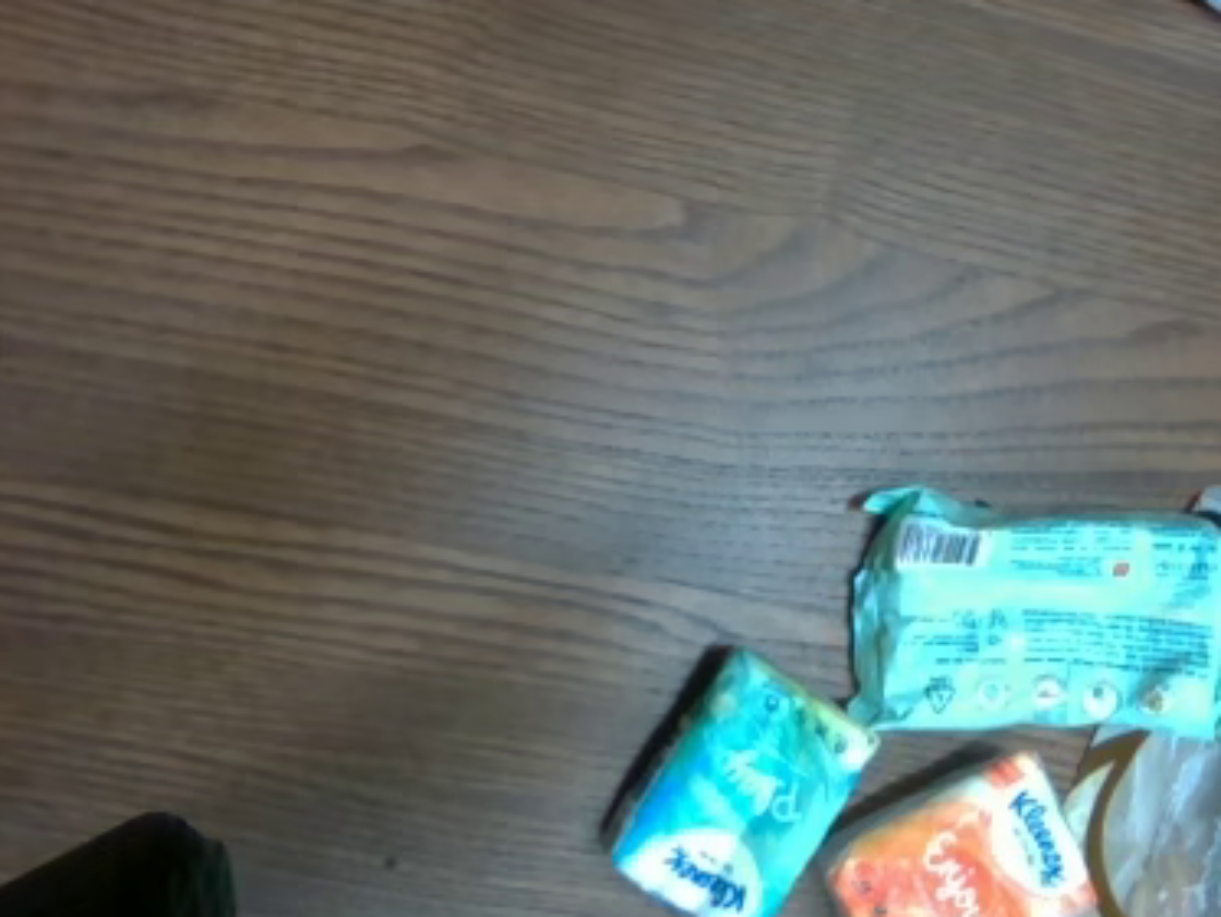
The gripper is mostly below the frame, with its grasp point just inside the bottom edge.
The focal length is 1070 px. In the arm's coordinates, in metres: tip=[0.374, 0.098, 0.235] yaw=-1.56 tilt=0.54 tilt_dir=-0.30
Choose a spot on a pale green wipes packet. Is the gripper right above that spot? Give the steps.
Pale green wipes packet: pixel (1039, 620)
Going straight down, the gripper lands at: (576, 651)
Gap right in the picture: about 0.141 m
Gap up in the picture: about 0.011 m
Picture right, in the arm's axes = (cos(yaw), sin(yaw)) = (cos(-1.56), sin(-1.56)) = (0.011, -1.000)
Picture up, in the arm's axes = (-sin(yaw), cos(yaw)) = (1.000, 0.011)
Move = gap right * picture right + gap up * picture up = 0.141 * (0.011, -1.000) + 0.011 * (1.000, 0.011) = (0.013, -0.141) m
New position = tip + move = (0.374, 0.098) + (0.013, -0.141) = (0.387, -0.043) m
Distance to move = sqrt(0.013^2 + (-0.141)^2) = 0.142 m
Lined up (within 0.02 m)? 0.142 >= 0.02, so no
